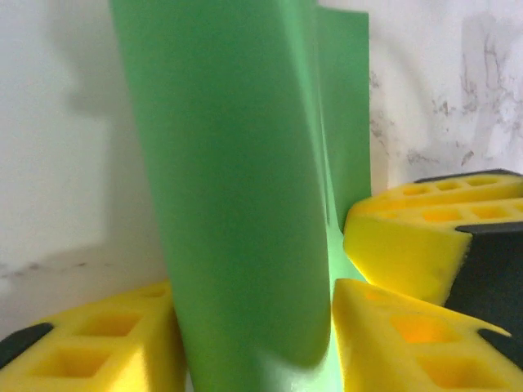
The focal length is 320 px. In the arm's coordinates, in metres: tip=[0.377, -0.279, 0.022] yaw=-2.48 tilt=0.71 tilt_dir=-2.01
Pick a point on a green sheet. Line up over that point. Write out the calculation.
Green sheet: at (222, 73)
Spot straight below the gripper: (263, 294)
Offset right in the picture ≈ -0.021 m
Offset up in the picture ≈ 0.058 m
Picture right, in the arm's axes = (cos(yaw), sin(yaw)) = (cos(-2.48), sin(-2.48)) = (-0.789, -0.614)
Picture up, in the arm's axes = (-sin(yaw), cos(yaw)) = (0.614, -0.789)
Move = offset right × picture right + offset up × picture up = -0.021 × (-0.789, -0.614) + 0.058 × (0.614, -0.789) = (0.052, -0.033) m
Target = tip + move = (0.377, -0.279) + (0.052, -0.033) = (0.429, -0.312) m
Length of the move = √(0.052² + (-0.033)²) = 0.062 m
Lined up to begin with (within 0.02 m)? 0.062 ≥ 0.02, so no
